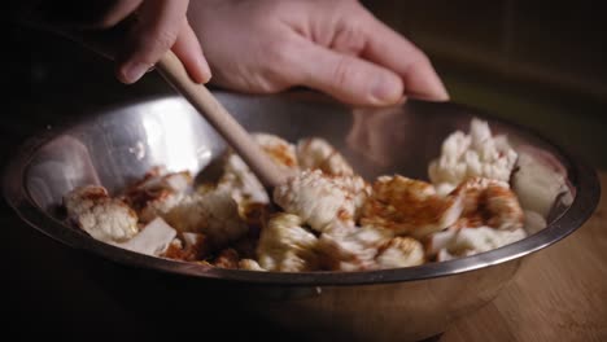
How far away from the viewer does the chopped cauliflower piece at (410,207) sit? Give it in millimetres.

640 millimetres

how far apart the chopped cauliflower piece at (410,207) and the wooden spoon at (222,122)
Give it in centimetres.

12.1 centimetres

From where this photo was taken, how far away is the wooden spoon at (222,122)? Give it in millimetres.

665 millimetres

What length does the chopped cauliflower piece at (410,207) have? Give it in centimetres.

5.4 centimetres

